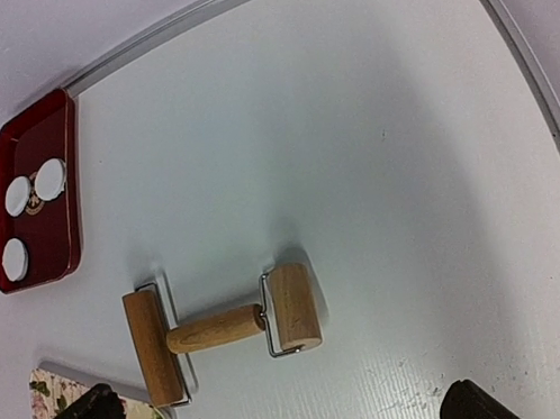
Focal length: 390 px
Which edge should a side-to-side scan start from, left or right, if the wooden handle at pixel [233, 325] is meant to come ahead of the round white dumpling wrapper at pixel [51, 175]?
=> right
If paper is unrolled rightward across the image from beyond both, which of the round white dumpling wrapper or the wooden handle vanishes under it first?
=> the round white dumpling wrapper
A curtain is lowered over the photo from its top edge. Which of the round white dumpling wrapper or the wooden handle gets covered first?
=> the round white dumpling wrapper
